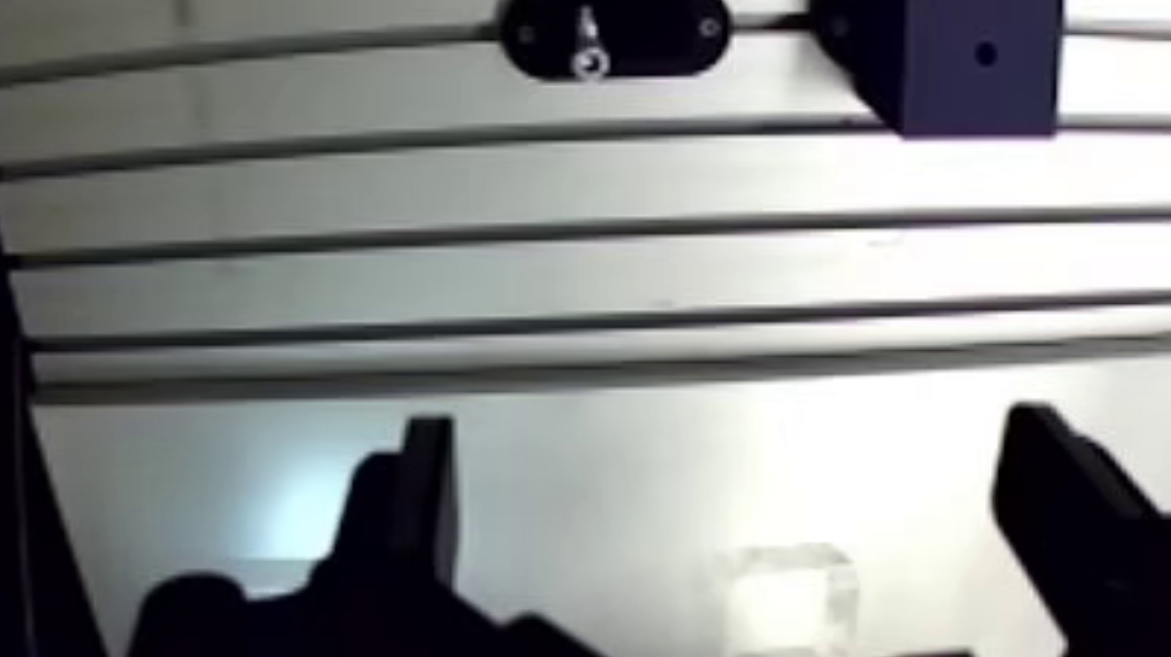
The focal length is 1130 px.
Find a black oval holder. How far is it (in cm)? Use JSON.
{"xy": [608, 33], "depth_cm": 49.0}
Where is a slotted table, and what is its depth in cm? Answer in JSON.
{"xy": [471, 274], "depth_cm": 55.9}
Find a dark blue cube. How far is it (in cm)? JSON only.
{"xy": [955, 36], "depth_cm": 43.6}
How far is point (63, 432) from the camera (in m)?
0.583
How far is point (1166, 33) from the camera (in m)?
0.504
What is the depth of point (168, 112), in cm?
52.4
